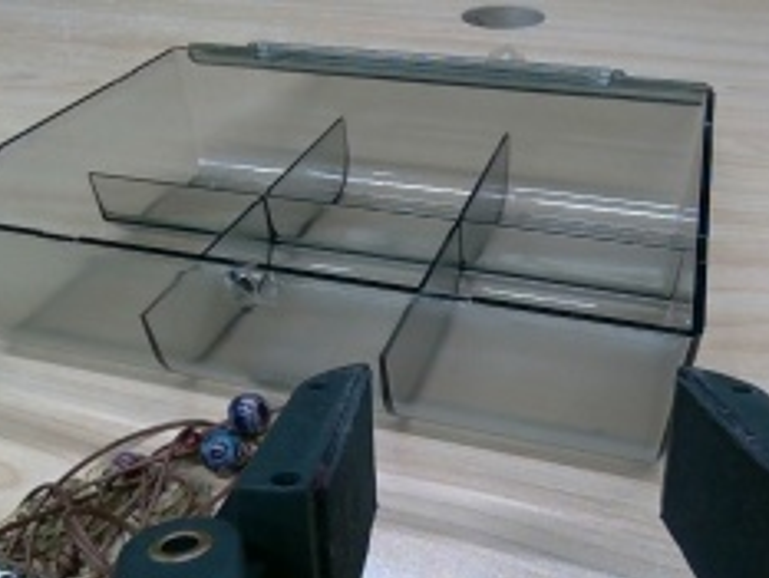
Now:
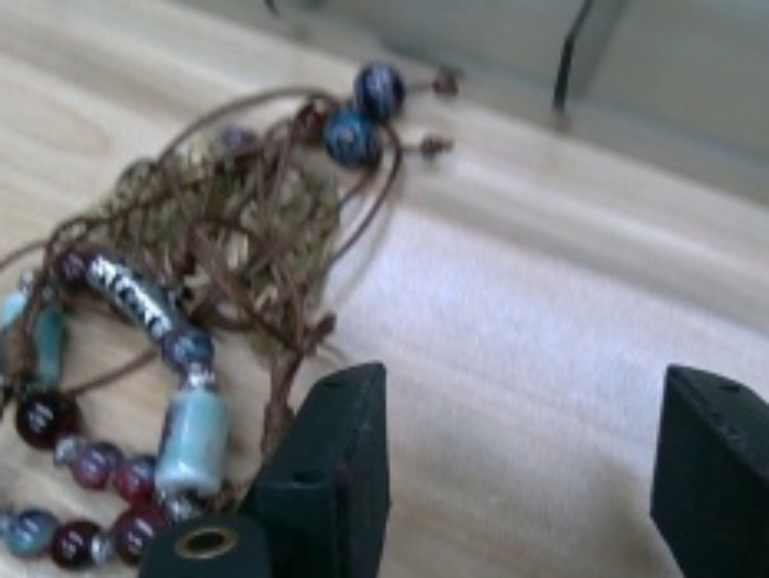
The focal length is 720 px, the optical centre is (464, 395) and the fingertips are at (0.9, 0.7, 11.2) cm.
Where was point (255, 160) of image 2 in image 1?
[141, 476]
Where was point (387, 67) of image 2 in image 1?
[255, 396]
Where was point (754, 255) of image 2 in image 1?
[566, 503]
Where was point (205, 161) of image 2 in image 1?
[97, 480]
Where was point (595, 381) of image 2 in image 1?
out of view
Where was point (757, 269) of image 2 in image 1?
[570, 513]
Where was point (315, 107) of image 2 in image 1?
[194, 430]
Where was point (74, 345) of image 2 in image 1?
out of view
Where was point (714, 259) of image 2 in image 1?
[534, 510]
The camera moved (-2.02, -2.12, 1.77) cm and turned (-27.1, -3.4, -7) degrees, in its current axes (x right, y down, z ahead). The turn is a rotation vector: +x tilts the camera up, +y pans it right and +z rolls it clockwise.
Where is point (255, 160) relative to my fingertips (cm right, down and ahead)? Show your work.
Same point in image 1: (141, 476)
Lens distortion: small
With the camera's turn undone = (141, 476) rotated by (27.1, 3.4, 7) degrees = (184, 85)
Disparity in y = 85 - 160 = -75 px
Pixels from centre = 85 - 395 = -310 px
Depth = (focal length * move down - pixels from centre * move ahead) / disparity = (720 * (-2.12) - (-310) * 1.77) / (-75) = (-1526.4 - (-548.7)) / (-75) = -977.7 / (-75) = 13.0 cm
Right of the camera = (x - centre x) * depth / focal length = (255 - 464) * 13.0 / 720 = -3.8 cm
Down from the camera = (y - centre y) * depth / focal length = (160 - 395) * 13.0 / 720 = -4.2 cm
From the fingertips = (right, down, depth) - fingertips = (-3.8, -4.2, 13.0) - (0.9, 0.7, 11.2) = (-4.7, -4.9, 1.8) cm
Between the fingers? no
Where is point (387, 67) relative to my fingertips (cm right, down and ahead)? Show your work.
Same point in image 1: (255, 396)
Lens distortion: small
With the camera's turn undone = (255, 396) rotated by (27.1, 3.4, 7) degrees = (302, 4)
Disparity in x = 302 - 387 = -85 px
Pixels from centre = 302 - 464 = -162 px
Depth = (focal length * move right - pixels from centre * move ahead) / disparity = (720 * (-2.02) - (-162) * 1.77) / (-85) = (-1454.4 - (-286.74)) / (-85) = -1167.66 / (-85) = 13.7 cm
Right of the camera = (x - centre x) * depth / focal length = (387 - 464) * 13.7 / 720 = -1.5 cm
Down from the camera = (y - centre y) * depth / focal length = (67 - 395) * 13.7 / 720 = -6.2 cm
From the fingertips = (right, down, depth) - fingertips = (-1.5, -6.2, 13.7) - (0.9, 0.7, 11.2) = (-2.4, -6.9, 2.5) cm
Between the fingers? no
